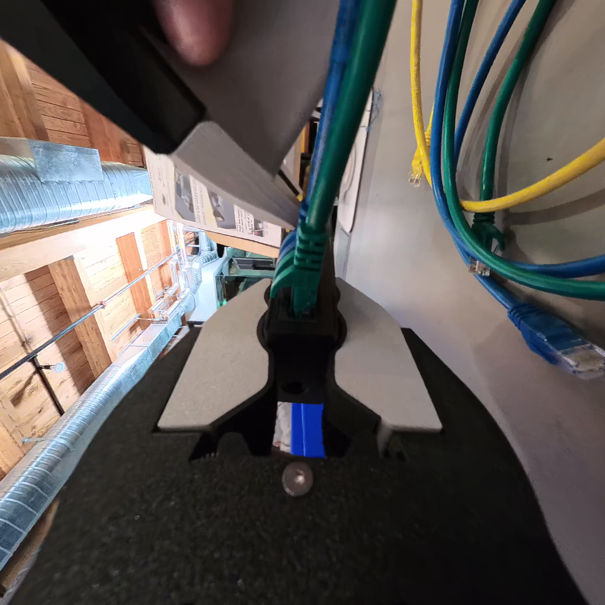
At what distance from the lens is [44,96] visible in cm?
271.1

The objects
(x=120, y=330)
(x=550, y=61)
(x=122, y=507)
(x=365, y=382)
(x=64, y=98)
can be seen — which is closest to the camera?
(x=122, y=507)

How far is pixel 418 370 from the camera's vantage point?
7.6 cm

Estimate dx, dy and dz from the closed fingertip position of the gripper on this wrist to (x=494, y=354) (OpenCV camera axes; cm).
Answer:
(11.0, 3.9, 0.1)

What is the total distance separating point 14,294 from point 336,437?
3652 millimetres

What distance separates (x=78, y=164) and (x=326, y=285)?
3019mm

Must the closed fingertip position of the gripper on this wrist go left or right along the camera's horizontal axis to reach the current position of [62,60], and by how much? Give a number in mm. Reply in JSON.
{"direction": "left", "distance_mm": 41}

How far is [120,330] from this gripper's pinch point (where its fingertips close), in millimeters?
4849

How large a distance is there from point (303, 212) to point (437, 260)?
6.69 inches

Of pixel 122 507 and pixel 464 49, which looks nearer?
pixel 122 507

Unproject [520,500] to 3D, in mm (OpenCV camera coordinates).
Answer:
(42, 39, 49)

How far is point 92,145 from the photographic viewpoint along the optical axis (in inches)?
131.91

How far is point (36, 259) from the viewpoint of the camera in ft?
6.939

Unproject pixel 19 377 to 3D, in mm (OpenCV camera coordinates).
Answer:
(-2842, 757, 2545)

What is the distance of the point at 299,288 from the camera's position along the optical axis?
78 millimetres

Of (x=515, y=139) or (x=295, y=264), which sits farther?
(x=515, y=139)

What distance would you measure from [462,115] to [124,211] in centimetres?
427.2

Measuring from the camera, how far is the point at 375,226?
1.159 ft

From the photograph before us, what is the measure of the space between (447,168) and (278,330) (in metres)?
0.141

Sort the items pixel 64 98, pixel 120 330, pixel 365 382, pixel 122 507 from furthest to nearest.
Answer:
pixel 120 330 > pixel 64 98 > pixel 365 382 > pixel 122 507

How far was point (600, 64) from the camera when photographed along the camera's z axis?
9.9 centimetres

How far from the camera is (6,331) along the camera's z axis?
7.940 feet

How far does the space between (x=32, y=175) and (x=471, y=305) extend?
8.927 ft

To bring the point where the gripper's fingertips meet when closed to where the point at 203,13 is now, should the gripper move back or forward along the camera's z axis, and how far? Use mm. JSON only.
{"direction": "back", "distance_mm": 94}

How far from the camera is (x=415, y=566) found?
0.039 meters

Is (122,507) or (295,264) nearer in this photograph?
(122,507)

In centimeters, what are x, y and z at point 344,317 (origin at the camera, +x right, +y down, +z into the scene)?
(1.6, 0.6, 9.8)
